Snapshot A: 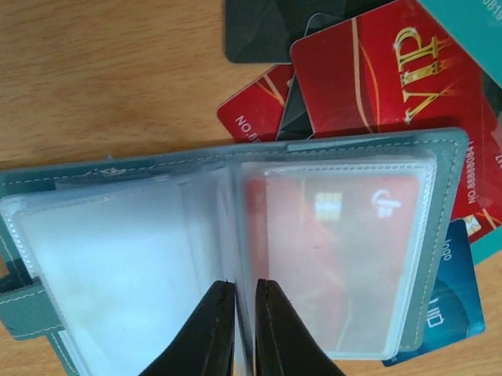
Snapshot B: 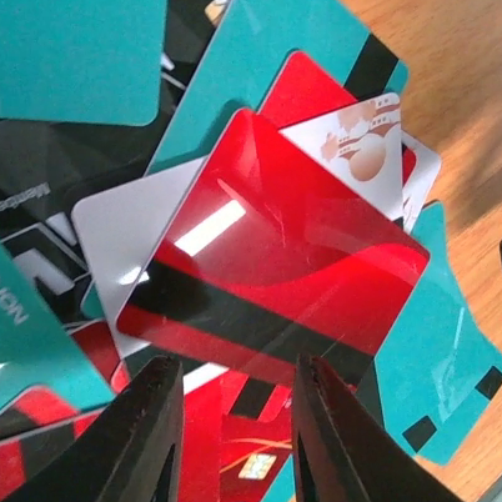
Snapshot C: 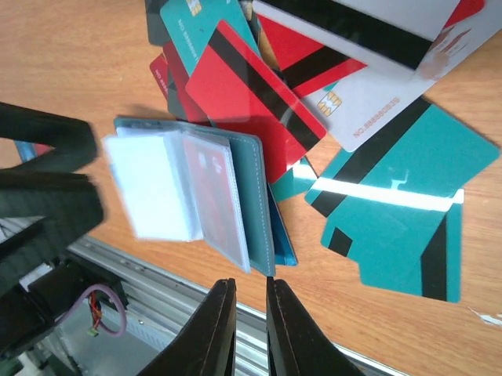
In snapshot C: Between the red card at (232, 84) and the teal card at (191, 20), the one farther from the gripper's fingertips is the teal card.
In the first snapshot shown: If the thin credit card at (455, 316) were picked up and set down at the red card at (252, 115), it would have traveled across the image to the left.
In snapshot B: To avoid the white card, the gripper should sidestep left.
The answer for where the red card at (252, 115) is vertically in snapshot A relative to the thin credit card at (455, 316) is up.
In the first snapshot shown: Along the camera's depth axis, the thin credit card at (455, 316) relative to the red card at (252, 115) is farther.
